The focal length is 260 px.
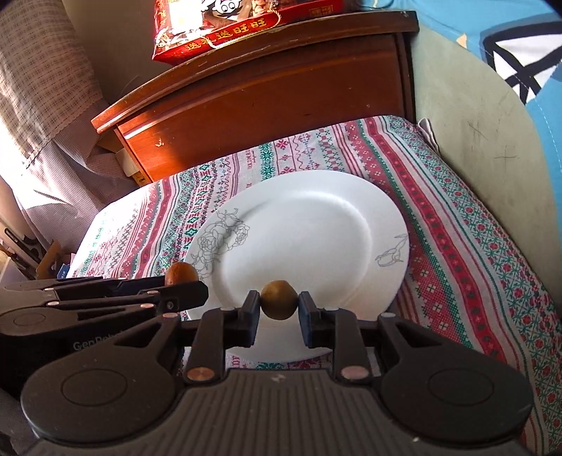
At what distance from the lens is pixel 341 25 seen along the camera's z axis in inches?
8.78

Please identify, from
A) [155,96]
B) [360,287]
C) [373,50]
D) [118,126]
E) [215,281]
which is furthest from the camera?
[118,126]

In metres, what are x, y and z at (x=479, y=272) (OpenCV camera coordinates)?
(0.148, 0.026, 0.150)

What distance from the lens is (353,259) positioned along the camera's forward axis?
0.197m

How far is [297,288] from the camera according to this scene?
201mm

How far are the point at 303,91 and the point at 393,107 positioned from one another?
130mm

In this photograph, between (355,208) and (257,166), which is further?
(257,166)

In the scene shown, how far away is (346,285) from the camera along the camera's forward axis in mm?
184

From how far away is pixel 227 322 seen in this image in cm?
9.7

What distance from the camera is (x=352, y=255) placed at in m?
0.199

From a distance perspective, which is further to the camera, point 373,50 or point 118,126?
point 118,126

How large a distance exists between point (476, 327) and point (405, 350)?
4.87 inches

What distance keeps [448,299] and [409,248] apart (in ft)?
0.162

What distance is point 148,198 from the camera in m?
0.382

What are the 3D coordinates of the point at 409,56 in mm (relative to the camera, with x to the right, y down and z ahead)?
(177, -243, 258)

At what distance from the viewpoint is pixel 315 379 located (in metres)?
0.055

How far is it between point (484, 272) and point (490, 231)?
40 mm

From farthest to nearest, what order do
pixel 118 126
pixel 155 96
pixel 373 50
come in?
1. pixel 118 126
2. pixel 155 96
3. pixel 373 50

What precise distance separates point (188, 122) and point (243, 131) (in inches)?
3.26

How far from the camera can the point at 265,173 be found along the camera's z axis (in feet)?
1.075

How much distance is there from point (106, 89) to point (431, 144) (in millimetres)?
895

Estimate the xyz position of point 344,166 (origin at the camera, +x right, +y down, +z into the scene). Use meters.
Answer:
(0.078, -0.082, 0.292)

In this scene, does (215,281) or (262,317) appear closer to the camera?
(262,317)
